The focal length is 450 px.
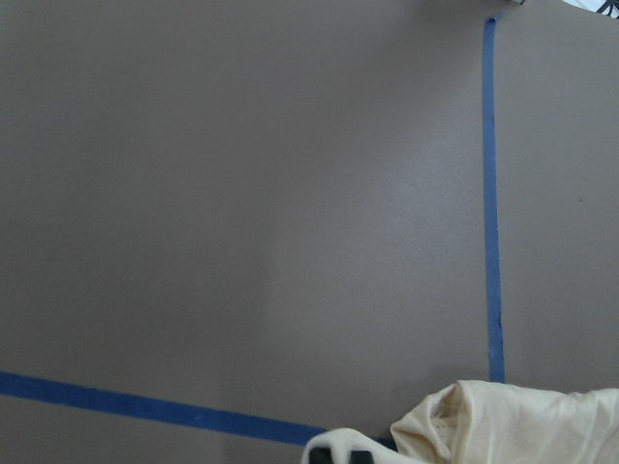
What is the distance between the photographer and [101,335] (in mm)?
234

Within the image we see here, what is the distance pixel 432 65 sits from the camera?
1.162 feet

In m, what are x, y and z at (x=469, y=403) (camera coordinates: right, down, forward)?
(0.087, 0.092, 0.246)

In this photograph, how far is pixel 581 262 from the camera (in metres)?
0.31

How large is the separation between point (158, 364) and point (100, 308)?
4.3cm

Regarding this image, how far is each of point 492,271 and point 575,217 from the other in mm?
86

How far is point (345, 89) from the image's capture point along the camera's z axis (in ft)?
1.08

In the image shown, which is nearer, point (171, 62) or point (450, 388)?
point (450, 388)

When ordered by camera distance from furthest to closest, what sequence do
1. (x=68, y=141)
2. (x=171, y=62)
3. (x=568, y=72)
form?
(x=568, y=72) → (x=171, y=62) → (x=68, y=141)

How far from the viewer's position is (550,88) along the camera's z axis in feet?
1.21

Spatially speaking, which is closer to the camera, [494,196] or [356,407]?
[356,407]

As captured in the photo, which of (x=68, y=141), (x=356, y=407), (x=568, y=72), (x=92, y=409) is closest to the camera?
(x=92, y=409)

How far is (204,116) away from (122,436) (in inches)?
7.65

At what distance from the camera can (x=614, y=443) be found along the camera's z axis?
0.852 feet

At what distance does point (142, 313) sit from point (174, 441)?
6.7cm

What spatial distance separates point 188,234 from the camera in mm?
264

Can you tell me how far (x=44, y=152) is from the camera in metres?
0.27

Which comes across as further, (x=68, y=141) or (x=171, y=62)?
(x=171, y=62)

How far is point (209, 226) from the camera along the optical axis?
0.27m

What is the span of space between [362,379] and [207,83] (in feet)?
0.71

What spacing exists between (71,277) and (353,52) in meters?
0.25

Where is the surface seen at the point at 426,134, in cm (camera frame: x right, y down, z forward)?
(8.4, -7.2, 32.6)

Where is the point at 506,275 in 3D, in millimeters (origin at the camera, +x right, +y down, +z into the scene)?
(129, 27, 295)
